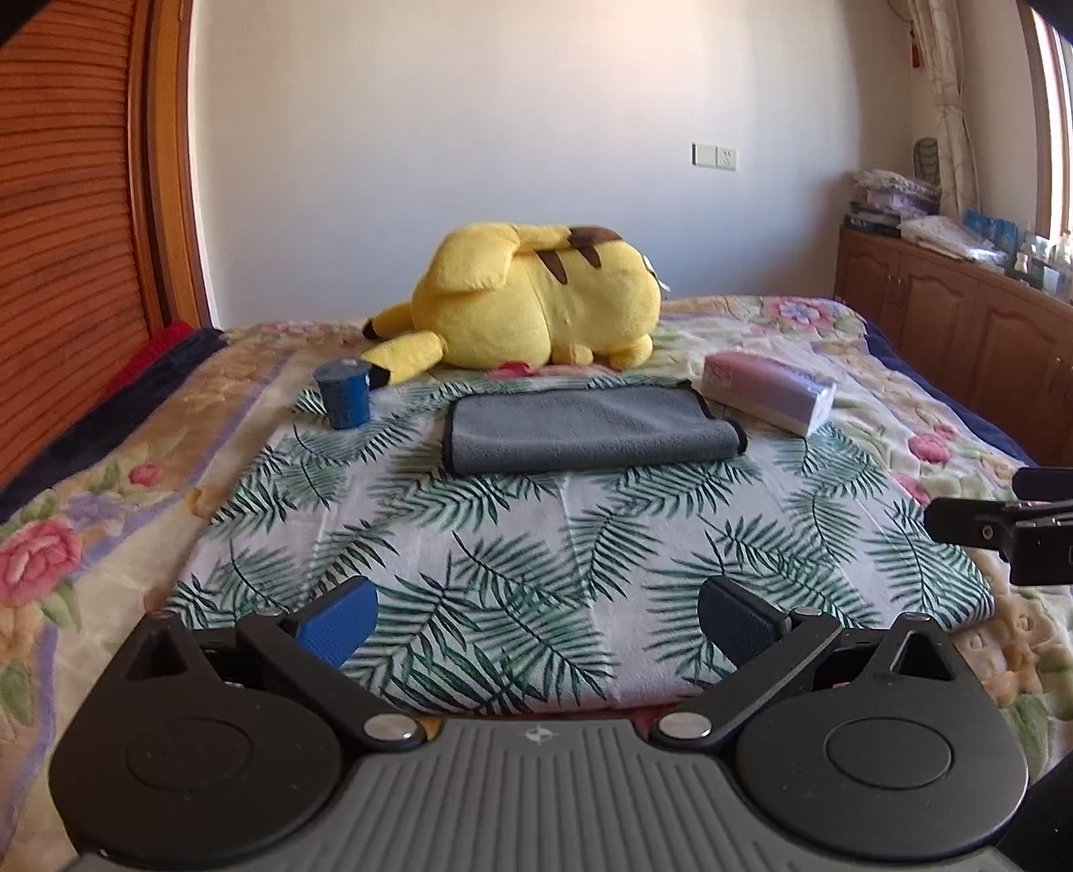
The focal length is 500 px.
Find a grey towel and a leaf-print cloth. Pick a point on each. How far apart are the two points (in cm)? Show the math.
Grey towel: pixel (590, 428), depth ≈ 49.9 cm
Leaf-print cloth: pixel (545, 591), depth ≈ 32.0 cm
Gap in the image plane ≈ 12.8 cm
Depth gap = 49.9 - 32.0 = 17.9 cm
Distance = √(gap in the image plane² + depth gap²) = √(12.8² + 17.9²) = 22.0 cm
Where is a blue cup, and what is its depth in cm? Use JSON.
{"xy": [341, 379], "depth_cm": 48.9}
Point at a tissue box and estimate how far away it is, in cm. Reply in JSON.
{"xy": [765, 389], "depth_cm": 52.1}
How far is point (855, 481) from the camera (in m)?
0.428
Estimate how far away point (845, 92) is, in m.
1.242
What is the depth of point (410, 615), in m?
0.300
